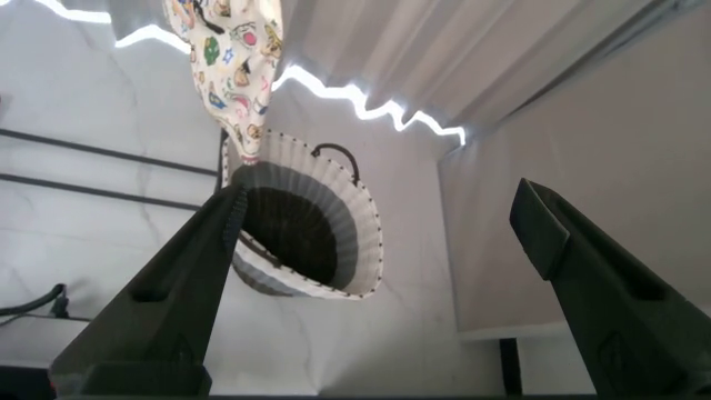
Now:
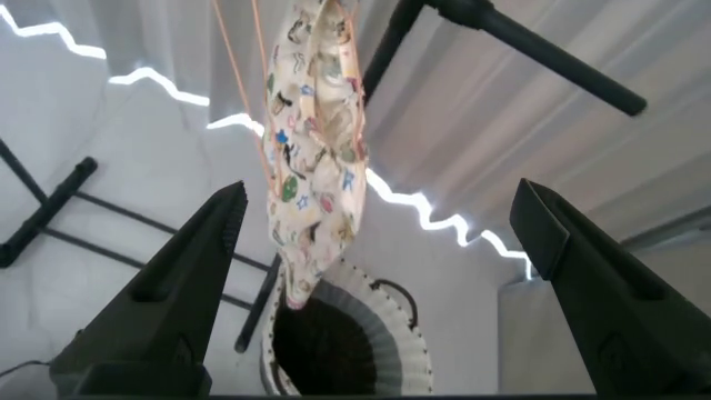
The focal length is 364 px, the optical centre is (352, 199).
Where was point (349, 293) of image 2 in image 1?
[295, 170]
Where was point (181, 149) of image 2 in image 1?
[93, 70]
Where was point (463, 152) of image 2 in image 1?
[383, 27]
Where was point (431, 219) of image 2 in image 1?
[366, 107]
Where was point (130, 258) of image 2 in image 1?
[70, 185]
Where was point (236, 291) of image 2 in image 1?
[189, 199]
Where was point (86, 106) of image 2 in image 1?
out of view
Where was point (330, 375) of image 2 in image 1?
[295, 254]
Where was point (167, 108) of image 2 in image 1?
[60, 28]
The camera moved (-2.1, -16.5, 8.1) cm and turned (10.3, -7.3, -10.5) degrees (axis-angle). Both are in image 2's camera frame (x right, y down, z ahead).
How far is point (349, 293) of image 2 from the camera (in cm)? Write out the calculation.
Match in image 1: (295, 170)
Lens distortion: small
Without the rotation = (295, 170) rotated by (-10.3, 7.3, 10.5) degrees = (342, 230)
Shift in y = 230 - 293 = -63 px
Pixels from centre = 230 - 199 = 31 px
Depth = (focal length · move down - pixels from centre · move ahead) / shift = (364 · (-16.5) - 31 · 8.1) / (-63) = (-6006 - 251.1) / (-63) = -6257.1 / (-63) = 99.3 cm
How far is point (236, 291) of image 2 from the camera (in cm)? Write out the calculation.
Match in image 1: (189, 199)
Lens distortion: small
Without the rotation = (189, 199) rotated by (-10.3, 7.3, 10.5) degrees = (237, 239)
Shift in y = 239 - 291 = -52 px
Pixels from centre = 239 - 199 = 40 px
Depth = (focal length · move down - pixels from centre · move ahead) / shift = (364 · (-16.5) - 40 · 8.1) / (-52) = (-6006 - 324) / (-52) = -6330 / (-52) = 121.7 cm
